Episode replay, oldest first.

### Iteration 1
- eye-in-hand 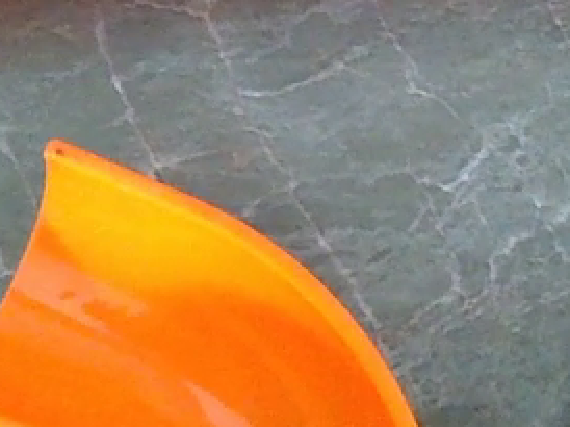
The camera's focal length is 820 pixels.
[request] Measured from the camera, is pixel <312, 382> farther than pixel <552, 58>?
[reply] no
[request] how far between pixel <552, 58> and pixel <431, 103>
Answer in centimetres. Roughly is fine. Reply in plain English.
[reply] Somewhere around 2 centimeters.

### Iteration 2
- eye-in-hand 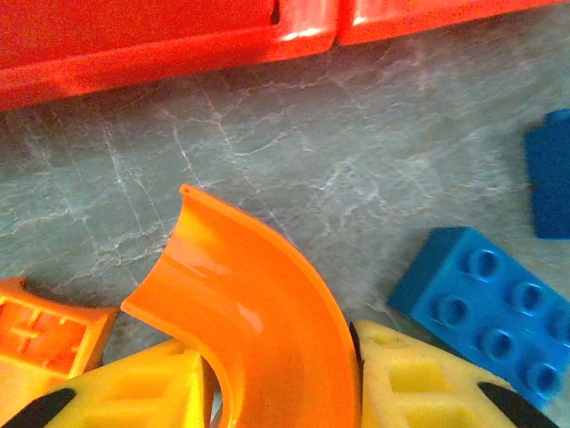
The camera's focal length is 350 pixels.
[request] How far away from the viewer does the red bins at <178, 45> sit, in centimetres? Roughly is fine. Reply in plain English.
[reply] The camera is 8 centimeters from the red bins at <178, 45>.
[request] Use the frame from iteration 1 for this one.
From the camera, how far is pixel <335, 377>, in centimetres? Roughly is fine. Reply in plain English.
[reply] Its depth is about 9 centimeters.

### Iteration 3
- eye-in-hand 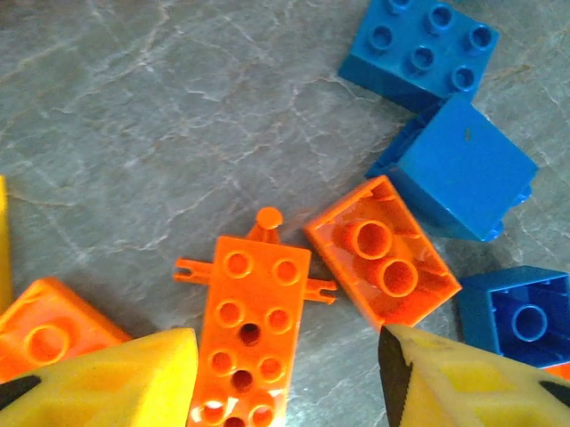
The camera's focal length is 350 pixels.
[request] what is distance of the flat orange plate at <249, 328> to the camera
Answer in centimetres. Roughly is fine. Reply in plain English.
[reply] About 12 centimeters from the camera.
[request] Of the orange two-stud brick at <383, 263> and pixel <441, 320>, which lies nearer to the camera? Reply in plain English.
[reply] It looks like the orange two-stud brick at <383, 263> is nearer.
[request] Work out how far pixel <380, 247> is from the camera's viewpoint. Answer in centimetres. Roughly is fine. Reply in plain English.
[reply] About 12 centimeters.
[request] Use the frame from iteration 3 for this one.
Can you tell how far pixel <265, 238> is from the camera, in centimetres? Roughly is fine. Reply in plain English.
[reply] That's 12 centimeters.

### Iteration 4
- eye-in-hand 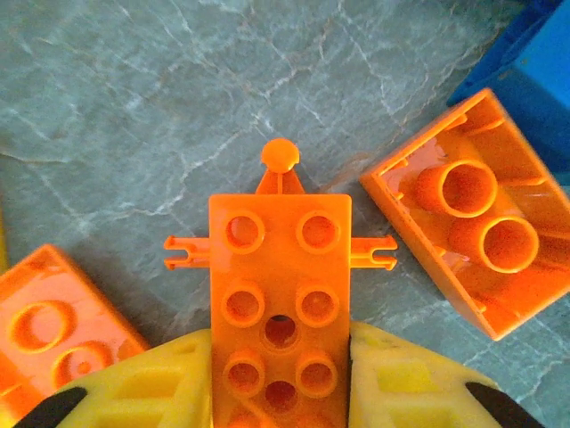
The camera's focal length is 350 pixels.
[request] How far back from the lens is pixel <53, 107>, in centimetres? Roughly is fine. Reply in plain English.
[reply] I'd say 10 centimeters.
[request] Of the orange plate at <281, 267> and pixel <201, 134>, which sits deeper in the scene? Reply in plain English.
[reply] Looks like pixel <201, 134>.
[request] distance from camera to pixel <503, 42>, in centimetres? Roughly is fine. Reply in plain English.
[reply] Looks like 9 centimeters.
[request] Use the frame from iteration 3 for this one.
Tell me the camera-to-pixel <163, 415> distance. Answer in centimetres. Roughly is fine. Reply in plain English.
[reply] Around 7 centimeters.
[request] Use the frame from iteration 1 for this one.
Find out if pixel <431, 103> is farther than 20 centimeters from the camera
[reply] no
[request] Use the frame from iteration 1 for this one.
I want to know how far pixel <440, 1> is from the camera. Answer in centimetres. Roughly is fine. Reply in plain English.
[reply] Close to 11 centimeters.
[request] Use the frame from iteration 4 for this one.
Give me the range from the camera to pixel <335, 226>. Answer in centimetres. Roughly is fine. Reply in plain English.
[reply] Pixel <335, 226> sits about 8 centimeters away.
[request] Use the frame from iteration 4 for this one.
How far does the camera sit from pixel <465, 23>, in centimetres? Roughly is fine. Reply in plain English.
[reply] The camera is 10 centimeters from pixel <465, 23>.
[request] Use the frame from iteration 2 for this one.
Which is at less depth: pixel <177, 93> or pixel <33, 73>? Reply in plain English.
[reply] That would be pixel <33, 73>.
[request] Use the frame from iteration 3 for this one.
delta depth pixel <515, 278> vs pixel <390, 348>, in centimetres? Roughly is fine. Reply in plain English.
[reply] Pixel <515, 278> sits 4 centimeters further back.
